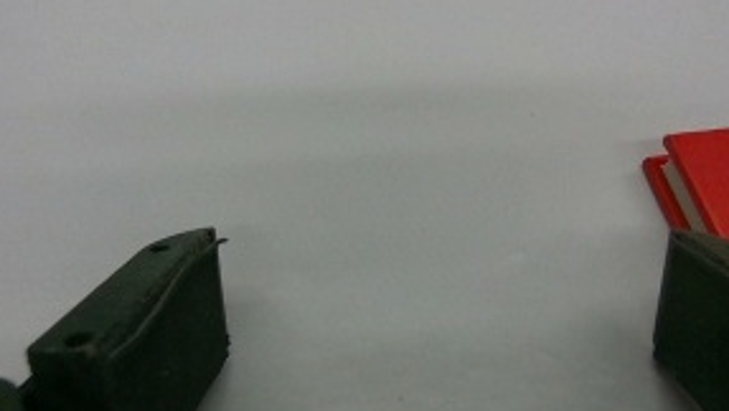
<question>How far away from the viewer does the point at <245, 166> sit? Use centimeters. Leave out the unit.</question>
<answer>12.2</answer>
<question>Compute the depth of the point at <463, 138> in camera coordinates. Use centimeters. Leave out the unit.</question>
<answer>12.5</answer>
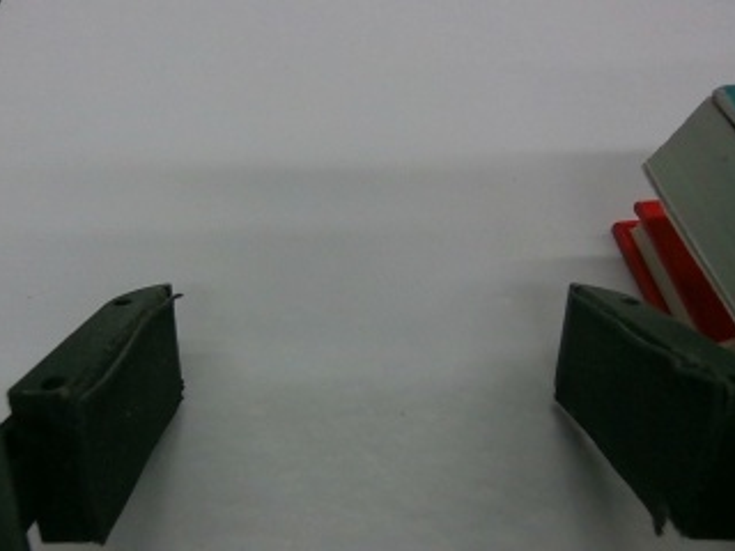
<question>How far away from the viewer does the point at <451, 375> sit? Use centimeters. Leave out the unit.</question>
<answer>10.8</answer>
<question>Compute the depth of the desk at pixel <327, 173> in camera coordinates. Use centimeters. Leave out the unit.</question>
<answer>13.3</answer>
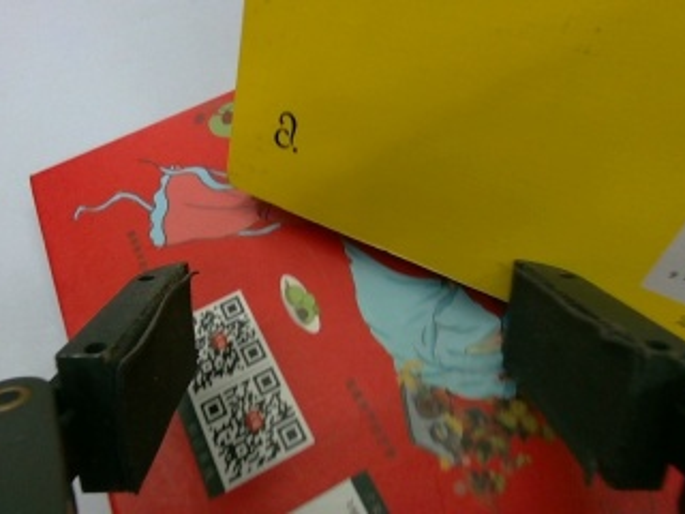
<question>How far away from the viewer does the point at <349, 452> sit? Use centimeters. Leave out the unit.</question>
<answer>9.7</answer>
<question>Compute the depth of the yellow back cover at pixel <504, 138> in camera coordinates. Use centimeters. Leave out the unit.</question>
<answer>9.2</answer>
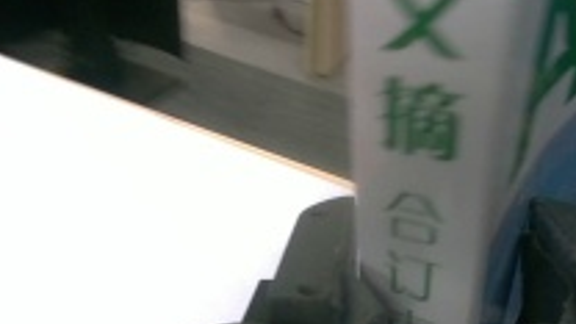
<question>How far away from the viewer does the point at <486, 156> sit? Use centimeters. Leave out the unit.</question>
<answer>6.5</answer>
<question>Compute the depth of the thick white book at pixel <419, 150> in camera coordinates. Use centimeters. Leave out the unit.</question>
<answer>6.9</answer>
